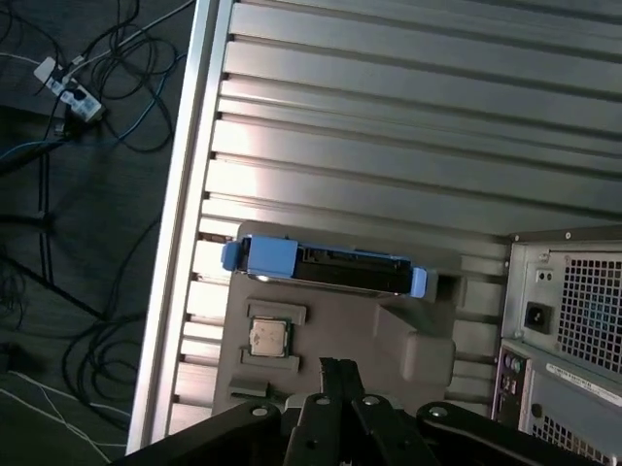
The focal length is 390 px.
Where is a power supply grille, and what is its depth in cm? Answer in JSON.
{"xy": [590, 315], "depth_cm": 27.8}
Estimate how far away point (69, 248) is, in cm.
119.4
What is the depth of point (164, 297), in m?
0.371
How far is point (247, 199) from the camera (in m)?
0.377
